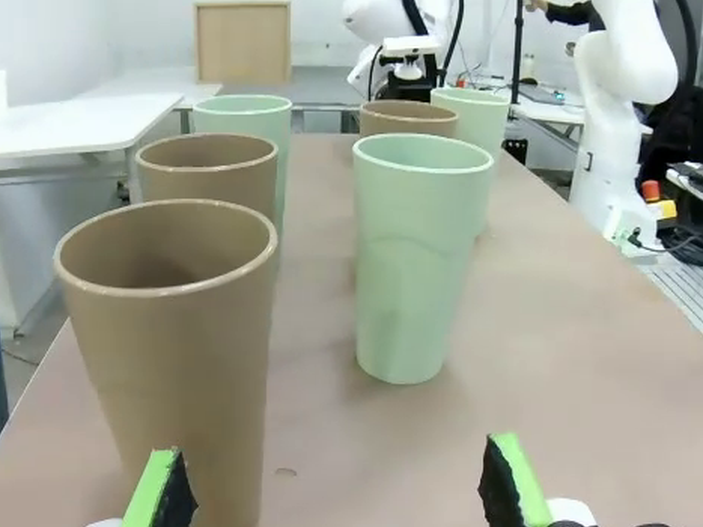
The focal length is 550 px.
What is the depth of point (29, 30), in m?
1.991
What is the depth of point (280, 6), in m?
2.129
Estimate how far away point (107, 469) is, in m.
0.305
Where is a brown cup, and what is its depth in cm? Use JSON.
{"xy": [203, 298], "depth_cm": 17.6}
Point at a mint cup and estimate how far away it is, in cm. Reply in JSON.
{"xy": [420, 184], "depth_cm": 28.9}
